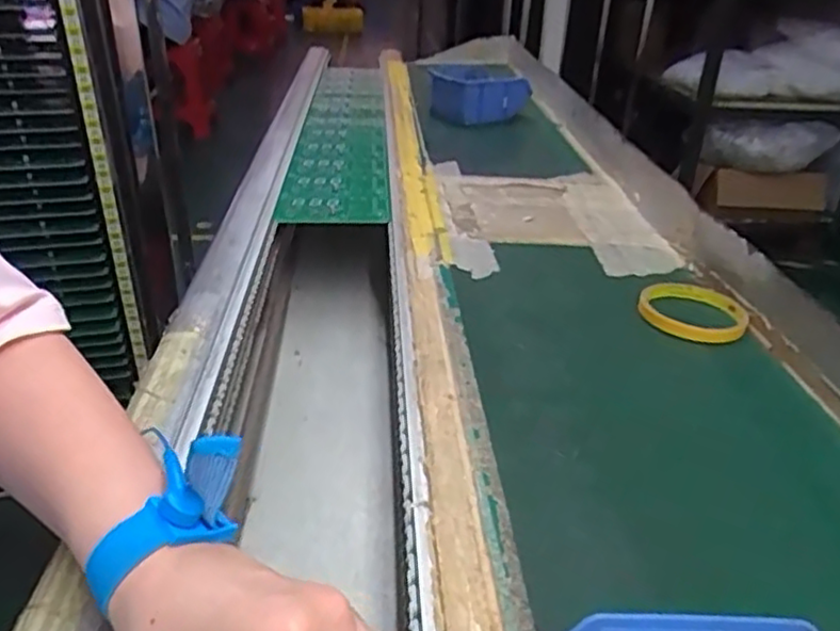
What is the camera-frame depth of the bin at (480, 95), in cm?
126.1
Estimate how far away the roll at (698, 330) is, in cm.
58.9
